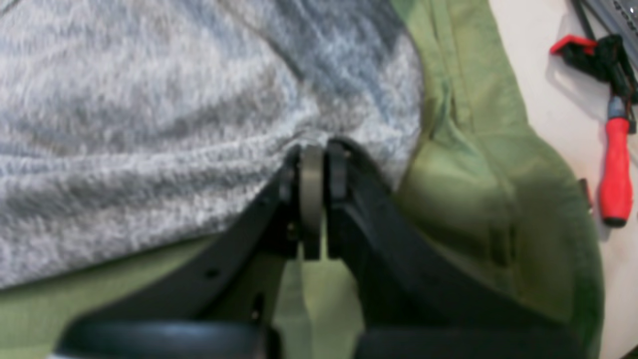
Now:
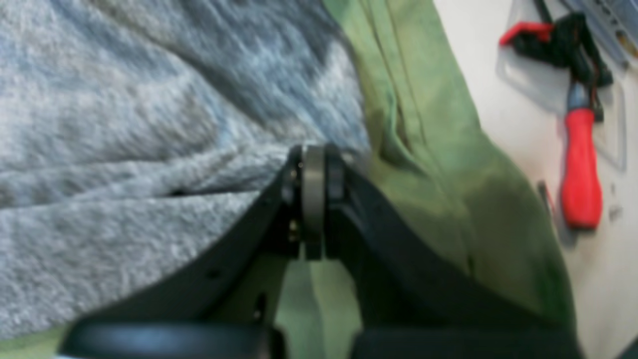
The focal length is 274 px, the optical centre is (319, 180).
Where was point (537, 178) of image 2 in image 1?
[579, 172]
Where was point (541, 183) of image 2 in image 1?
[582, 179]
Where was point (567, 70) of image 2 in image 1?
[608, 84]
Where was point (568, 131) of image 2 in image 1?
[608, 136]
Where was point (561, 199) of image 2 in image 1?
[599, 195]
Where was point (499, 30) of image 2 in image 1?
[550, 40]
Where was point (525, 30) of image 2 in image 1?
[573, 42]
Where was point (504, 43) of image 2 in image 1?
[554, 52]
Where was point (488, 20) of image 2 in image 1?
[540, 29]
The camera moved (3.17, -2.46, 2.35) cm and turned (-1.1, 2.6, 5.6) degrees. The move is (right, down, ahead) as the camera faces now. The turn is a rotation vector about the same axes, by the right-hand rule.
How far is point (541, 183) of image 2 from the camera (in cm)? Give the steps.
Same point in image 1: (582, 179)
Lens distortion: small
Without the rotation = (582, 179) rotated by (1.1, -2.6, -5.6) degrees = (558, 150)
Parallax in y = 150 − 183 = -33 px
Pixels from centre = 150 − 180 = -30 px
Depth = (focal length × move down − pixels from centre × move ahead) / parallax = (274 × (-2.46) − (-30) × 2.35) / (-33) = (-674.04 − (-70.5)) / (-33) = -603.54 / (-33) = 18.3 cm
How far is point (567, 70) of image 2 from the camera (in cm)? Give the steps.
Same point in image 1: (608, 84)
Lens distortion: too large to triangulate
Estimated depth ≈ 21.0 cm
